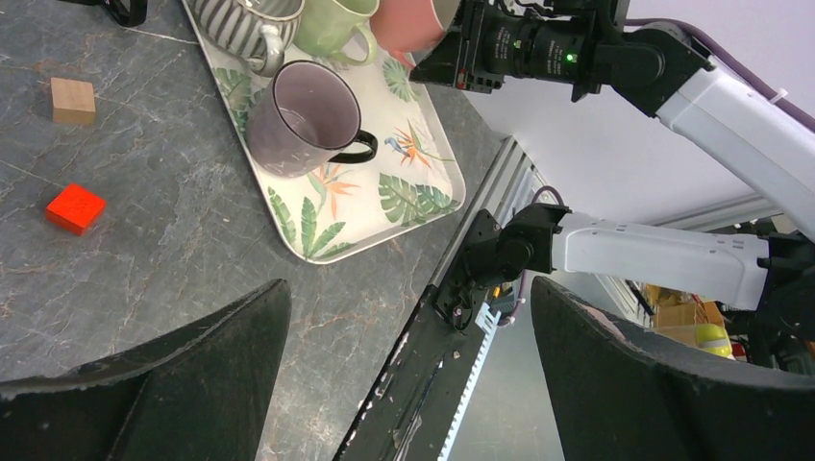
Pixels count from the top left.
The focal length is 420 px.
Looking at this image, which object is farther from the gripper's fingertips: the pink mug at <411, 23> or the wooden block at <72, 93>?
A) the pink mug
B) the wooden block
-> A)
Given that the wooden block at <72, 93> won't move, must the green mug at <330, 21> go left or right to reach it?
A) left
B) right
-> A)
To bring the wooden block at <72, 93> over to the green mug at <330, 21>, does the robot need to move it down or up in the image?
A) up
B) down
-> A)
